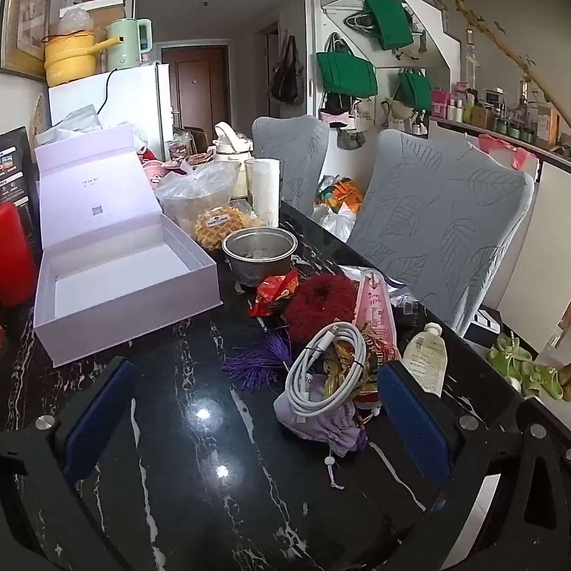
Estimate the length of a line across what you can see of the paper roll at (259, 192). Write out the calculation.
Real size ≈ 5.5 cm
Endpoints: (249, 192), (279, 192)
Size in the image = 279 - 249 = 30 px
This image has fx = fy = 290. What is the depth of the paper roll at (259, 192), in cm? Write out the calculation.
Depth = focal length * real size / size in the image = 290 * 5.5 / 30 = 53.2 cm
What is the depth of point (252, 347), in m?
0.29
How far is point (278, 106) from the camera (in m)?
2.62
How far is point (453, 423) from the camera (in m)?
0.06
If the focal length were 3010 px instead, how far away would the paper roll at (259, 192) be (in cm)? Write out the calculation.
Depth = focal length * real size / size in the image = 3010 * 5.5 / 30 = 551.8 cm
